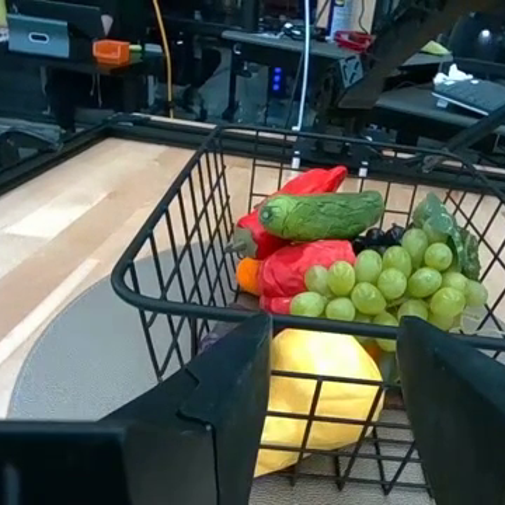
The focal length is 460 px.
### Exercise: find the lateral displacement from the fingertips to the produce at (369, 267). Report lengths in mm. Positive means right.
37

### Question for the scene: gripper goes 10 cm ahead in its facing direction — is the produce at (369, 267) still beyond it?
yes

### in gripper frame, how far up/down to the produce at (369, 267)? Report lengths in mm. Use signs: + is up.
-52

